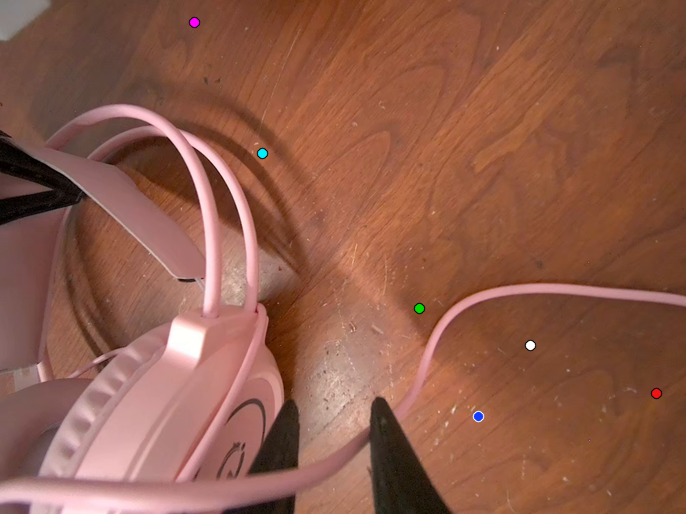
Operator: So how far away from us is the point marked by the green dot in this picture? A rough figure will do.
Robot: Approximately 6 in
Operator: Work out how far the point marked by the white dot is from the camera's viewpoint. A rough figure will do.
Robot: Approximately 6 in
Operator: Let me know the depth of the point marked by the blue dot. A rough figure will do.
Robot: Approximately 6 in
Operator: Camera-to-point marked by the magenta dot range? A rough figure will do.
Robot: Approximately 7 in
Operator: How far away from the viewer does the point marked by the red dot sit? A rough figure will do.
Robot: Approximately 5 in
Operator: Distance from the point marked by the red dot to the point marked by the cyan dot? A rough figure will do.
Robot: Approximately 9 in
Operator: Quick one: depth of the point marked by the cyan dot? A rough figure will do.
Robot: Approximately 7 in
